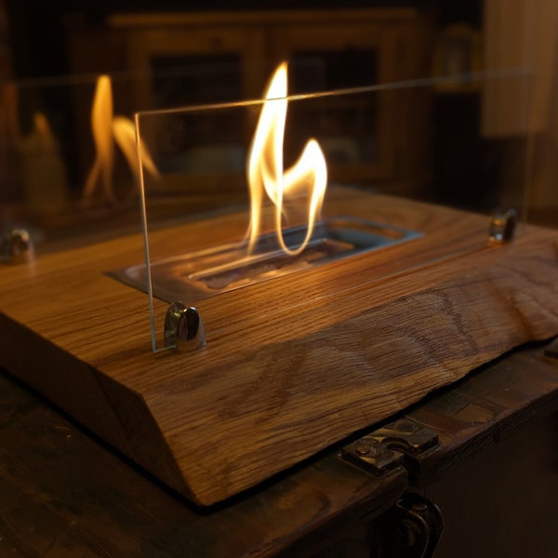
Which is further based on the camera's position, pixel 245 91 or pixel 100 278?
pixel 245 91

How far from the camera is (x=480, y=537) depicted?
2.59 ft

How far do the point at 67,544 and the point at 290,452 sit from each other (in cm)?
18

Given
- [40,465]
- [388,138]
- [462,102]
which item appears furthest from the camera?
[462,102]

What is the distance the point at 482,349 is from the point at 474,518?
0.54 ft

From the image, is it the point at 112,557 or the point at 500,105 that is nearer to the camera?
the point at 112,557

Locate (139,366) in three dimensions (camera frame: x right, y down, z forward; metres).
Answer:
(-0.12, 0.07, 0.67)

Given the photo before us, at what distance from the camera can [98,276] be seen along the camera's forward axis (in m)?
0.90

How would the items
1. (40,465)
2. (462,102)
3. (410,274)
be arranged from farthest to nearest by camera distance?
(462,102)
(410,274)
(40,465)

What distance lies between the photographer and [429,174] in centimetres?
140

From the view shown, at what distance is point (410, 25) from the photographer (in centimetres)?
246

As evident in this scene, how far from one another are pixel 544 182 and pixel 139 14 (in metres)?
1.29

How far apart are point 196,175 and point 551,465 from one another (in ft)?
2.77

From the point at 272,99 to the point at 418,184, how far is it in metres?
0.67

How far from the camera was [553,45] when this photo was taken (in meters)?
2.07

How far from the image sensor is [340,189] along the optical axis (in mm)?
1171

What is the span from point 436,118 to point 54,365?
118 centimetres

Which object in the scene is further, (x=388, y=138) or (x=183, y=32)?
(x=183, y=32)

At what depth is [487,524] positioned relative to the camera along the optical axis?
2.60ft

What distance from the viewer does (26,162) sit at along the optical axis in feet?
5.54

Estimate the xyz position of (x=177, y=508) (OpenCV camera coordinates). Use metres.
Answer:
(-0.08, 0.18, 0.61)

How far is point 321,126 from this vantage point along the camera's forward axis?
3.72 ft

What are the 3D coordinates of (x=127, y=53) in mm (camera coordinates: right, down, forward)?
(-463, -690, 2416)
